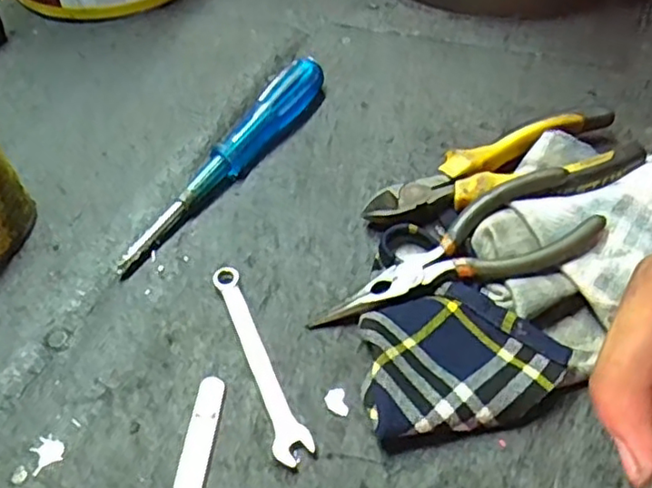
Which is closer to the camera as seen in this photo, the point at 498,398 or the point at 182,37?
the point at 498,398

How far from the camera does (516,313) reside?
30.3 cm

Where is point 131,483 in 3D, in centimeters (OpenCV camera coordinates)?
(-8.6, 10.5, 28.2)

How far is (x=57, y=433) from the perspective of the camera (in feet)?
0.974

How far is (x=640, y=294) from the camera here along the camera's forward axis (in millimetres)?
156

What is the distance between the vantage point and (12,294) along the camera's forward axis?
1.153 ft

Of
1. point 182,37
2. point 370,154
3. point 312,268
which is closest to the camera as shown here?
point 312,268

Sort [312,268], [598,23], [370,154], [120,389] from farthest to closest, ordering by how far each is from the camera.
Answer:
[598,23], [370,154], [312,268], [120,389]

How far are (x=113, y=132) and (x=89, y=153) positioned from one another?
0.076 ft

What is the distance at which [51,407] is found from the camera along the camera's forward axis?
1.003 feet

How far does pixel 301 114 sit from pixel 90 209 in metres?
0.153

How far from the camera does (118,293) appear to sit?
1.149ft

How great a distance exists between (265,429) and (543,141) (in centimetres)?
22.2

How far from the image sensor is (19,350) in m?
0.328

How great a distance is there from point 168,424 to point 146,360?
0.037 metres

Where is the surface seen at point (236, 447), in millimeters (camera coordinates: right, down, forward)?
(-40, 92, 290)

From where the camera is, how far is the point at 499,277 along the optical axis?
31.9cm

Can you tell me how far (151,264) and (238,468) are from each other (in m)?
0.131

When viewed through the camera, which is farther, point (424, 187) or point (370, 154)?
point (370, 154)

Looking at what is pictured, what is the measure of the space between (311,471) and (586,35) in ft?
1.186

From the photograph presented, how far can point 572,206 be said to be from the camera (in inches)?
12.91

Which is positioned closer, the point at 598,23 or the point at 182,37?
the point at 598,23

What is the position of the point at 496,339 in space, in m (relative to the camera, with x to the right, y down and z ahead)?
(0.080, 0.045, 0.299)
